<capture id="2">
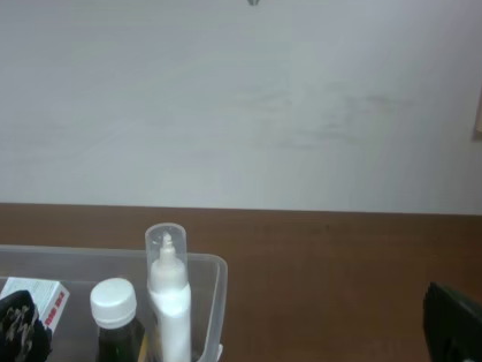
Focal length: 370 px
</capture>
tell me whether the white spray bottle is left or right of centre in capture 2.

Left.

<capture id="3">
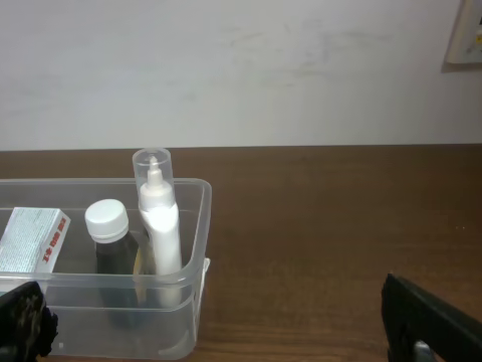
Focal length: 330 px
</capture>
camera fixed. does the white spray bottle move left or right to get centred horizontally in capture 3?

Right.

